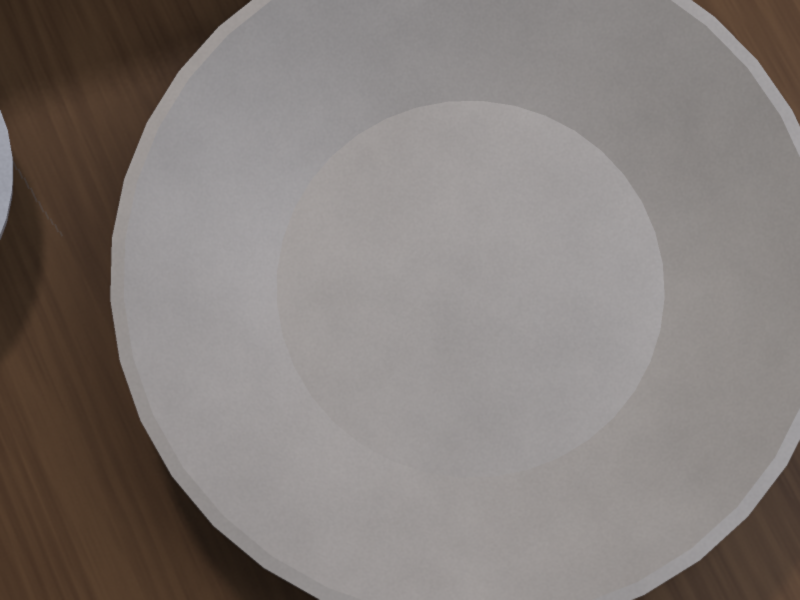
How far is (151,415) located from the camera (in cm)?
34.8

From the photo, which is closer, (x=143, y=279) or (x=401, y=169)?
(x=143, y=279)

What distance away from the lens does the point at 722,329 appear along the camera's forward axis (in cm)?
36.5

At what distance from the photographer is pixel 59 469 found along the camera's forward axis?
1.214 feet

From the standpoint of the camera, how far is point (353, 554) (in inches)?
13.65

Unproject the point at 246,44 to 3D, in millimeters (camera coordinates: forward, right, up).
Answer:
(370, -36, 60)

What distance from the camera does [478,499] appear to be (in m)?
0.361

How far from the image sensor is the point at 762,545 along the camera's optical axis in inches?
14.34

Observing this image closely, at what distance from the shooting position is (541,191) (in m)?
0.380

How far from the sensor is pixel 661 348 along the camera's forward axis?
0.370 meters

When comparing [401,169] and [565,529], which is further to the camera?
[401,169]

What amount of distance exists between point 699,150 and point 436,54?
0.067m

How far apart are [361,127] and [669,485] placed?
11.2cm

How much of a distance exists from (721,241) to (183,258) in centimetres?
12.5

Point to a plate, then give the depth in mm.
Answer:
(466, 292), 374 mm

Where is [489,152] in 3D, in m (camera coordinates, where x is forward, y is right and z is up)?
(0.382, 0.022, 0.036)

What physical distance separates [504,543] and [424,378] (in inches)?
1.71
